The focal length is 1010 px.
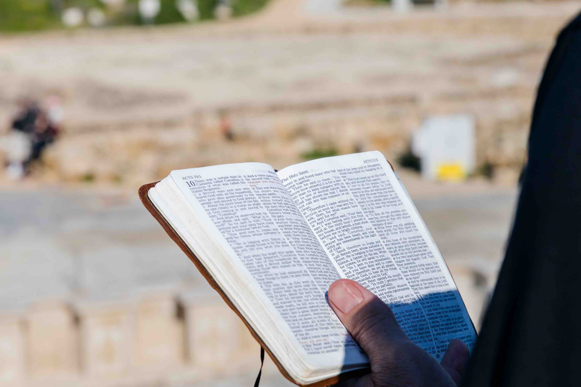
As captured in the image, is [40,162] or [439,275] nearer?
[439,275]

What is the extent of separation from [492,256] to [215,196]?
931cm

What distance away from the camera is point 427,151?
14.5 m

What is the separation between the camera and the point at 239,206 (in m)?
1.40

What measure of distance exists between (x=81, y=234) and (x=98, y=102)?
854 centimetres

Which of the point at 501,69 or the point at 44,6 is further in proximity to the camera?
the point at 44,6

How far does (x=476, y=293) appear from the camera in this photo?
7.99 meters

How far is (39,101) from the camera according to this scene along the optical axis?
1792cm

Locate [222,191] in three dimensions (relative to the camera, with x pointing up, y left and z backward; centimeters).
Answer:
(0, 10, -141)

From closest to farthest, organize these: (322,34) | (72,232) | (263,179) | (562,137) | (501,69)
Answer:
(562,137) → (263,179) → (72,232) → (501,69) → (322,34)

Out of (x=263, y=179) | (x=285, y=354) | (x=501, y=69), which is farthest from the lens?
(x=501, y=69)

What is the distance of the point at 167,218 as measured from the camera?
1.34m

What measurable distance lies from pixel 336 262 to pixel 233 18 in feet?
91.4

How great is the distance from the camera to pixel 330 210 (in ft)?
5.01

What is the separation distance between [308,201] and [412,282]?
0.68 ft

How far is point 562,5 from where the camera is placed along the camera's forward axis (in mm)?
26256

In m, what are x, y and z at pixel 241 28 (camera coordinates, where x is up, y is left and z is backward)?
(4.44, 1.31, -26.90)

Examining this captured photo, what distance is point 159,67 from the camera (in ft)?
73.7

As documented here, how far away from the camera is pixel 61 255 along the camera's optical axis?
1039 centimetres

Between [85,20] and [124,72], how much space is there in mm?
7230

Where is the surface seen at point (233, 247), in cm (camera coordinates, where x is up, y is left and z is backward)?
(-7, 8, -132)

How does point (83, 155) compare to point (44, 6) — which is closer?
point (83, 155)
